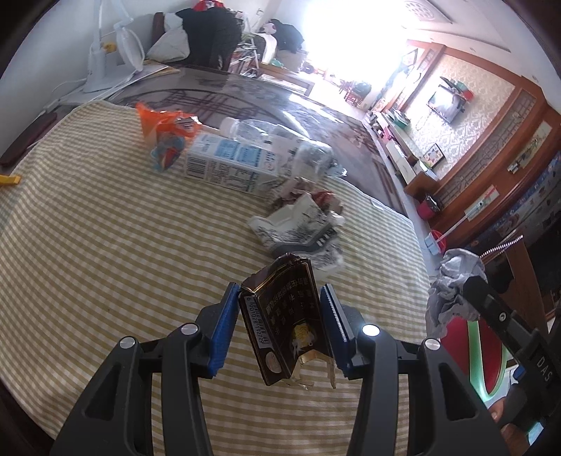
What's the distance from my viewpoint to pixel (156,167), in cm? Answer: about 21.6 cm
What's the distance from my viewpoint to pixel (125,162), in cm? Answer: about 21.3 cm
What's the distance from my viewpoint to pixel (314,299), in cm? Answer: about 10.5 cm
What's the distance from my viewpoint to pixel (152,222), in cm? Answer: about 18.8 cm
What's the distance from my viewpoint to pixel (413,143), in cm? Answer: about 257.7 cm
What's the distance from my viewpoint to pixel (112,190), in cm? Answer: about 18.7 cm
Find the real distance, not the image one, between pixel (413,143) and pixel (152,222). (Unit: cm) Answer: about 349.5 cm
